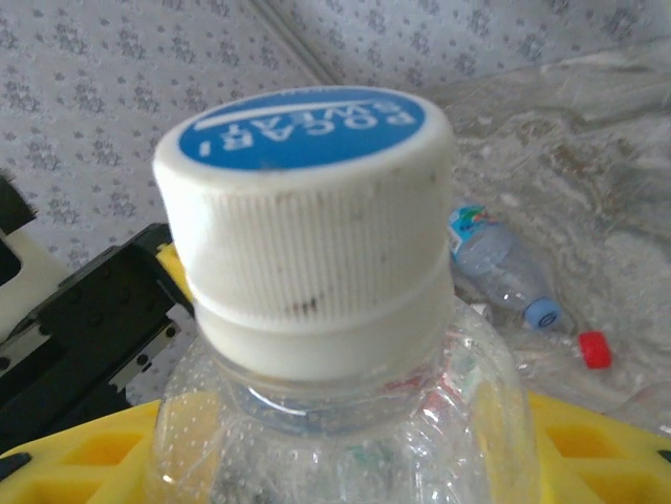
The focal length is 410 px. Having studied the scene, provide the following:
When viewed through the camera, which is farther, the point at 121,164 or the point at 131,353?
the point at 121,164

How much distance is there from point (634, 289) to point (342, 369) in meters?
0.44

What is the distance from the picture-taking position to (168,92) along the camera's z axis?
71.7 centimetres

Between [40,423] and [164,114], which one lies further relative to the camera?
[164,114]

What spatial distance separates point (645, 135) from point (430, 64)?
0.40 metres

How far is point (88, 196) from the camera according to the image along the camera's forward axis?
0.66m

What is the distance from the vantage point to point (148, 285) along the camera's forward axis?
0.686 feet

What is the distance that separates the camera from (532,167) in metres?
0.54

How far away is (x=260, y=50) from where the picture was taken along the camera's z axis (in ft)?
2.67

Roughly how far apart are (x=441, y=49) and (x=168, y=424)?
2.513 feet

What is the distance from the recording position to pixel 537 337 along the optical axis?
0.41 meters

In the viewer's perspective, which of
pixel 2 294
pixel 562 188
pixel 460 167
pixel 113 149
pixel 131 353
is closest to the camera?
pixel 2 294

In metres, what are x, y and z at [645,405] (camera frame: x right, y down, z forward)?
(0.259, 0.129, 0.341)

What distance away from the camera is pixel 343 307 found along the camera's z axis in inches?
2.19

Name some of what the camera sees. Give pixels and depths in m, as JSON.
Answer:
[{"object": "blue-capped bottle", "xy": [493, 257], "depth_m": 0.443}, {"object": "white cap", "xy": [305, 210], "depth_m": 0.049}, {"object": "red cap", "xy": [594, 350], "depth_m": 0.346}]

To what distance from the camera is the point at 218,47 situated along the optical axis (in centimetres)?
76.0

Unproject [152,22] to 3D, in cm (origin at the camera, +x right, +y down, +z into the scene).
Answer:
(-31.2, -38.8, 68.5)

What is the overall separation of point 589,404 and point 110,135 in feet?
2.46
